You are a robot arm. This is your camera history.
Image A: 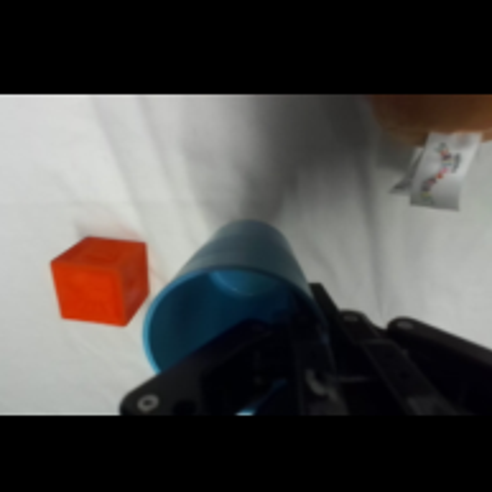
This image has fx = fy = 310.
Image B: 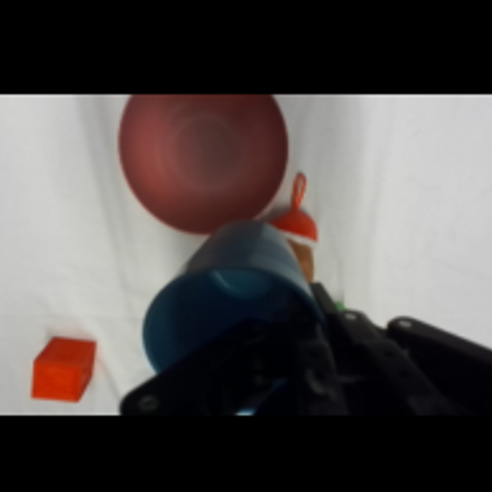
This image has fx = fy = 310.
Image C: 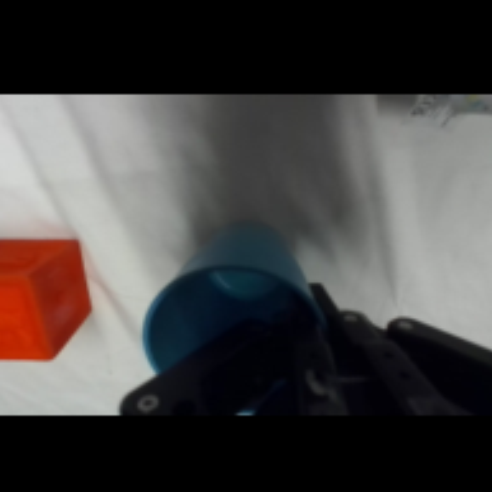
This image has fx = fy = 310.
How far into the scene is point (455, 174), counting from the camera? The camera is 7.5in from point (455, 174).
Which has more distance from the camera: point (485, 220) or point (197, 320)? I think point (485, 220).
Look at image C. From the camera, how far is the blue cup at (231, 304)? 7.6in or so.
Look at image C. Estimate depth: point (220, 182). It's roughly 7.6in from the lens.
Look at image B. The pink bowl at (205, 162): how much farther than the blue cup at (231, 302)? Just about 7.4in.
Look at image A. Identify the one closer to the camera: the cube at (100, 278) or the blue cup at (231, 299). The blue cup is closest.
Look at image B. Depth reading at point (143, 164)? Around 13.9in.
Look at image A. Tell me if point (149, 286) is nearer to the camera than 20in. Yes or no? Yes
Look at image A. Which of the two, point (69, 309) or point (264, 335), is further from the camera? Point (69, 309) sits farther back.
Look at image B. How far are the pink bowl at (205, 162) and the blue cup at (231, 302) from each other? Close to 9.3in.
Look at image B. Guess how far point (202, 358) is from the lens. That's 3.8in.
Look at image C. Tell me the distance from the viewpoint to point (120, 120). Depth: 7.2in.
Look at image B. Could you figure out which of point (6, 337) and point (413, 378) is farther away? Point (6, 337) is the farther one.
